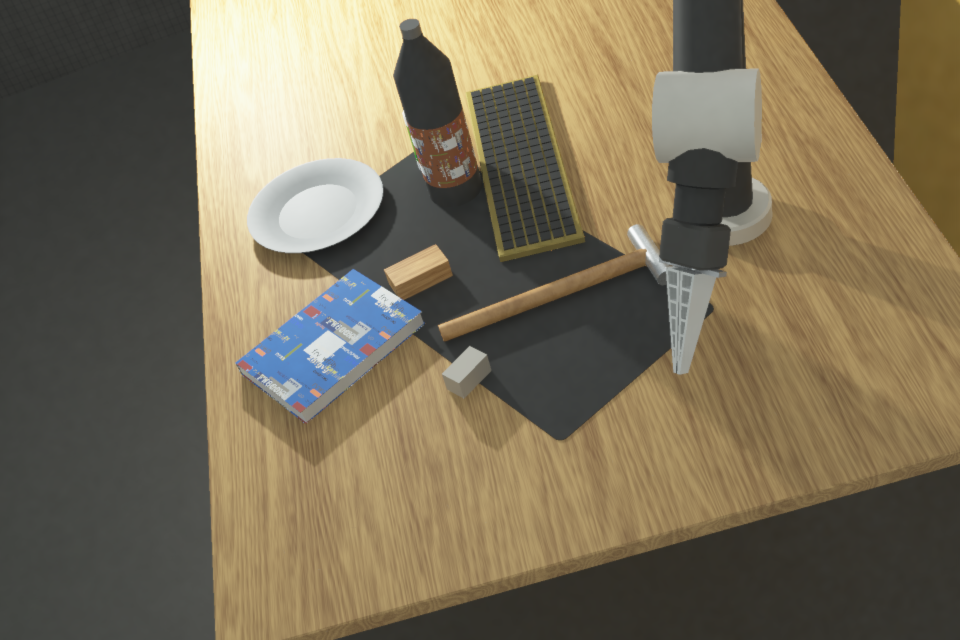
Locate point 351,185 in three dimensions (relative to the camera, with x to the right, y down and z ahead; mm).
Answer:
(-212, -222, 2045)

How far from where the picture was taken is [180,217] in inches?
139.46

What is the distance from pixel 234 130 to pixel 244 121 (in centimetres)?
2.8

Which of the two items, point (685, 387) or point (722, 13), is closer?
point (722, 13)

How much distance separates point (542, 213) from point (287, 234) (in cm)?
42.0

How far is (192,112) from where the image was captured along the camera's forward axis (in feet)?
12.81

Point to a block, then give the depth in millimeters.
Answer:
(466, 372), 1670 millimeters

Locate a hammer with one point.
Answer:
[564, 286]

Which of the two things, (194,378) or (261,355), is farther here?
(194,378)

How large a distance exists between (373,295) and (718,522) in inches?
24.57

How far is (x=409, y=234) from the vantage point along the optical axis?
1941mm

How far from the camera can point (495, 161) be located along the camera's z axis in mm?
2001

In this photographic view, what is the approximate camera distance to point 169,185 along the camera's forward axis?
366.1 centimetres

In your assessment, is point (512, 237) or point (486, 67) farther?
point (486, 67)

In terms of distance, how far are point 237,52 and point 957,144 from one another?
4.746 ft

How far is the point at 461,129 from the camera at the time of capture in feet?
6.18

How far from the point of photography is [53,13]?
13.355 ft

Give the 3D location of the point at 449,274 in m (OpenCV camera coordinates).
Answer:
(-0.045, -0.068, 1.851)

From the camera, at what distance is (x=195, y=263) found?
11.108 ft
